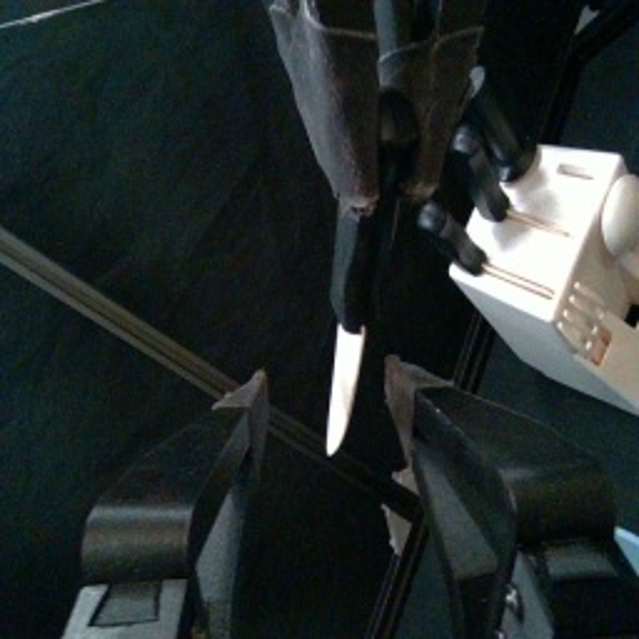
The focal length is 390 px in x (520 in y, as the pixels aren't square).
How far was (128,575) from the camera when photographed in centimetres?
6.9

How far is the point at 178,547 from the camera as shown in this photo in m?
0.070

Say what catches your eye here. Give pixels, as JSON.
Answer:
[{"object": "black handle", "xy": [355, 253]}, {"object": "pale blade", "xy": [340, 393]}, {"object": "white knife block", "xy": [570, 253]}]

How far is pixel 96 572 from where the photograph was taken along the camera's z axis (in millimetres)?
69

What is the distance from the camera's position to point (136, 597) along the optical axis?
69 millimetres

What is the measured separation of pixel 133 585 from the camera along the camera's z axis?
70mm

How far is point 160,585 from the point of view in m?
0.070

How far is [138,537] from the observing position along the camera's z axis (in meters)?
0.070
